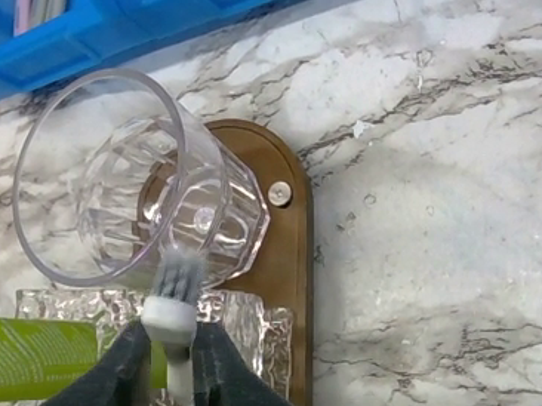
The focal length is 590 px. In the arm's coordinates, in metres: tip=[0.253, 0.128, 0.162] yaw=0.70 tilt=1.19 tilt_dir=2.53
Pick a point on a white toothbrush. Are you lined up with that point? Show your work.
White toothbrush: at (169, 316)
Going straight down, the gripper lands at: (351, 361)
Gap right in the picture ≈ 0.010 m, after correcting for the viewing angle (in raw pixels, the point is left of the landing spot)
Gap up in the picture ≈ 0.002 m
Picture right, in the arm's axes = (cos(yaw), sin(yaw)) = (cos(0.70), sin(0.70)) = (0.765, 0.644)
Picture up, in the arm's axes = (-sin(yaw), cos(yaw)) = (-0.644, 0.765)
Move = gap right * picture right + gap up * picture up = 0.010 * (0.765, 0.644) + 0.002 * (-0.644, 0.765) = (0.006, 0.008) m
New position = tip + move = (0.253, 0.128) + (0.006, 0.008) = (0.259, 0.136) m
Length of the move = sqrt(0.006^2 + 0.008^2) = 0.010 m
Lined up (within 0.02 m)? 0.010 < 0.02, so yes
